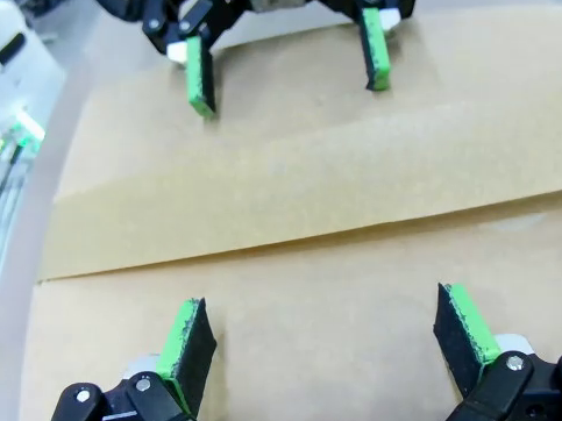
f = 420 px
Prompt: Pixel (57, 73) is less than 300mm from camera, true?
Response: No

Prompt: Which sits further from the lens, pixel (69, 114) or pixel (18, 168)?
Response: Pixel (18, 168)

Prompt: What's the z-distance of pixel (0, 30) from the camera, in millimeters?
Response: Approx. 444mm

